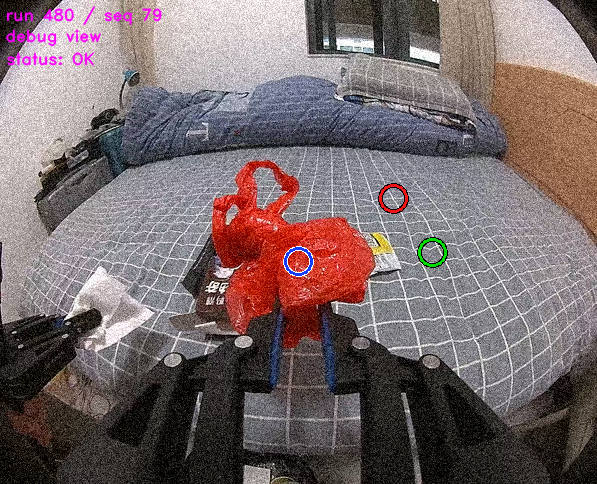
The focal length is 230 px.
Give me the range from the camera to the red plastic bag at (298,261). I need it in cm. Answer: The depth is 10 centimeters.
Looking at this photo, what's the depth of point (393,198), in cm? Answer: Depth: 52 centimeters.
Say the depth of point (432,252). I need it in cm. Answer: 36 centimeters.
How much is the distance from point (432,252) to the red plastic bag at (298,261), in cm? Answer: Roughly 34 centimeters.
